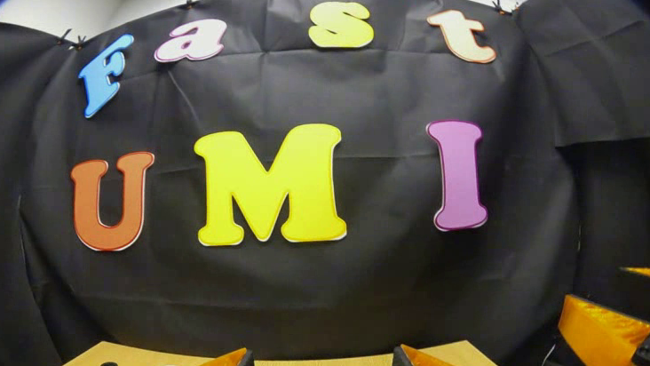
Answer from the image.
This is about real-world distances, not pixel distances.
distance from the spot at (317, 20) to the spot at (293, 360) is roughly 924 millimeters
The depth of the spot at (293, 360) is 508 millimeters.
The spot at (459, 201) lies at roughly 557 millimeters from the camera.
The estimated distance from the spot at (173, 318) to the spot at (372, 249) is 489 millimeters.
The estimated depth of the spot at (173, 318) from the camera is 507 millimeters.
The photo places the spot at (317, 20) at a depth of 606 millimeters.
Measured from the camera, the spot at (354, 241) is 541 millimeters away.
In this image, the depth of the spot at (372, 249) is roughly 541 millimeters.
